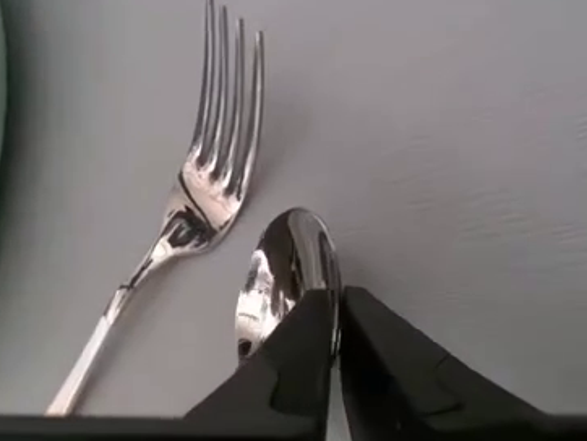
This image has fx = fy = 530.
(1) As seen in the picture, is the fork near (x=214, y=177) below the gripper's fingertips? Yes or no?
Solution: No.
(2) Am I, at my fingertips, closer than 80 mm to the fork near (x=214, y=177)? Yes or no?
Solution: Yes.
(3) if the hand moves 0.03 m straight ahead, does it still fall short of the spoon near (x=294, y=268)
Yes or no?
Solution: No.
